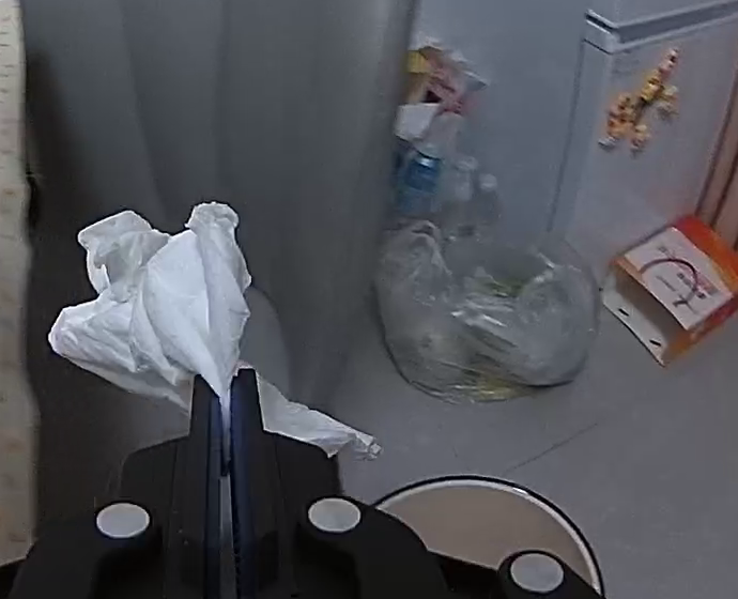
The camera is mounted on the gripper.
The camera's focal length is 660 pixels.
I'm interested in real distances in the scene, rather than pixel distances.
[INFO] the spot at 585,459 → the spot at 719,179 length: 25 in.
[INFO] estimated depth of the spot at 65,198: 28 in.
[INFO] estimated depth of the spot at 109,429: 22 in.
[INFO] est. distance the spot at 449,124 to the spot at 61,594: 44 in.
[INFO] depth order the spot at 61,594 vs the spot at 495,291 - farther: The spot at 495,291.
[INFO] closer: the spot at 719,179 or the spot at 585,459: The spot at 585,459.
[INFO] sensor-to-spot at 449,124 distance: 44 in.
